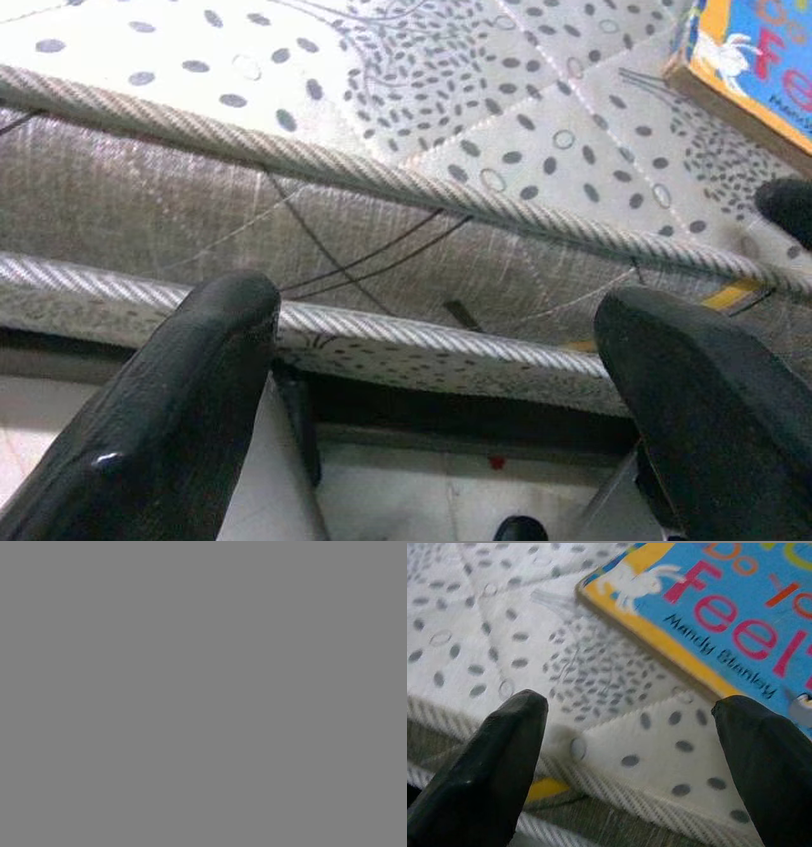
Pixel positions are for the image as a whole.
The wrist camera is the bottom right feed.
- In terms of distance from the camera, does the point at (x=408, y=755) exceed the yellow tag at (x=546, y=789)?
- Yes.
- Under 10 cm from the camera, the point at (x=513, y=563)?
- No.
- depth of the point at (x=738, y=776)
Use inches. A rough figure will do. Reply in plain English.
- Seen from the camera, the point at (x=738, y=776) lies at a depth of 3 in.
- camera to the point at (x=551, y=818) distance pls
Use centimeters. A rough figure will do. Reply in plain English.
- The depth of the point at (x=551, y=818) is 14 cm.
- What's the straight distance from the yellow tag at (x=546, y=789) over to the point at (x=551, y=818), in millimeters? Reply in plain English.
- The direct distance between the yellow tag at (x=546, y=789) and the point at (x=551, y=818) works out to 24 mm.
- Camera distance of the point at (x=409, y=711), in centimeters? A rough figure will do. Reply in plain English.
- From where the picture was taken, the point at (x=409, y=711) is about 13 cm away.
